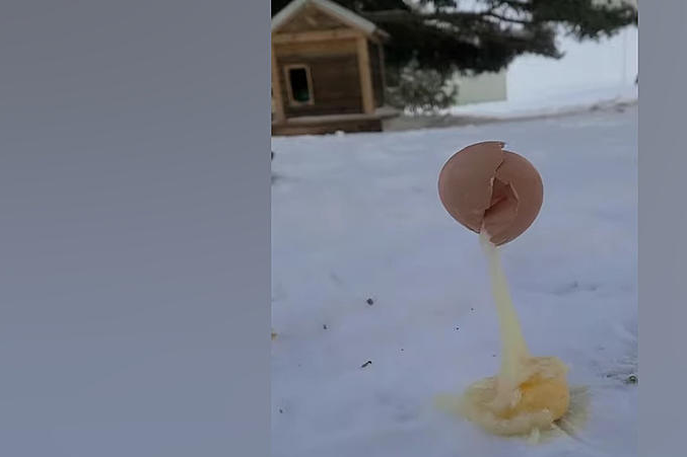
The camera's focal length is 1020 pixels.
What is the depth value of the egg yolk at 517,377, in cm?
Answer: About 43.1cm
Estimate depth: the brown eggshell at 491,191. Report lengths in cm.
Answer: About 42.5cm
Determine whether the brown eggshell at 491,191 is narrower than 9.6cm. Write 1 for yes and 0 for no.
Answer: 1
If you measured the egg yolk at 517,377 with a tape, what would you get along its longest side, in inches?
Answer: About 3.4in
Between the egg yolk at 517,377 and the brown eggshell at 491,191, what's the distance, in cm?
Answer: About 7.9cm
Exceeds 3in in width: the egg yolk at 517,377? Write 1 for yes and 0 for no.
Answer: 0
